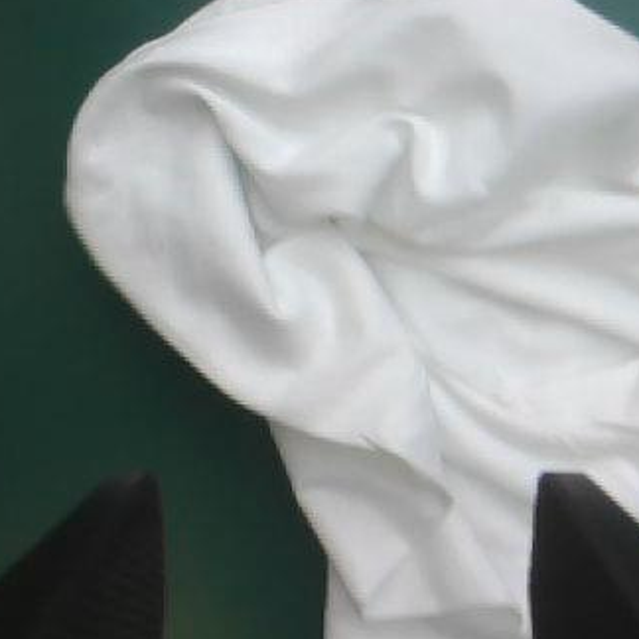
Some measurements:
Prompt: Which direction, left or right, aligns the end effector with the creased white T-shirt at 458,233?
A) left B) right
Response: B

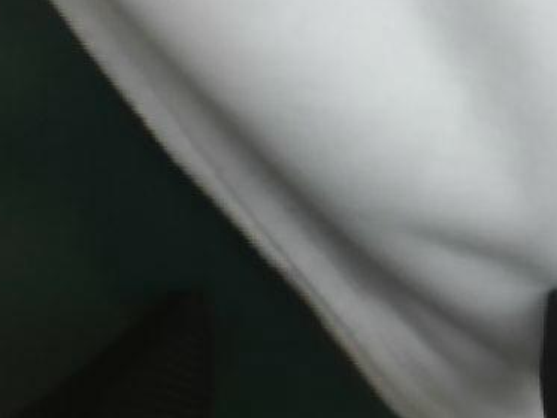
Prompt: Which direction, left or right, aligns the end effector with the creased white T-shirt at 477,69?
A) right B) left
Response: A

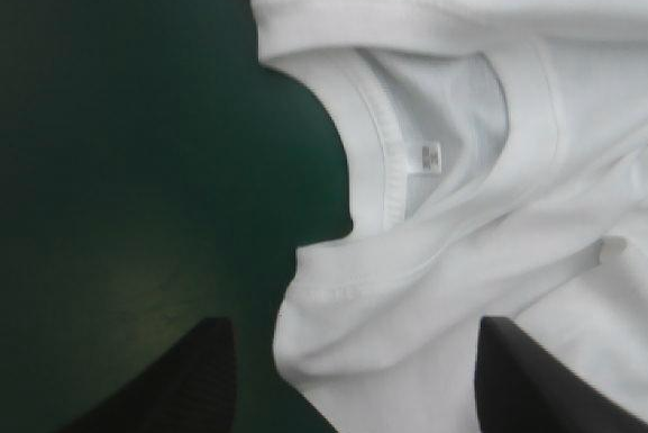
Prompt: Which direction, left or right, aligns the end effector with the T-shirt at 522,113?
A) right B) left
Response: A

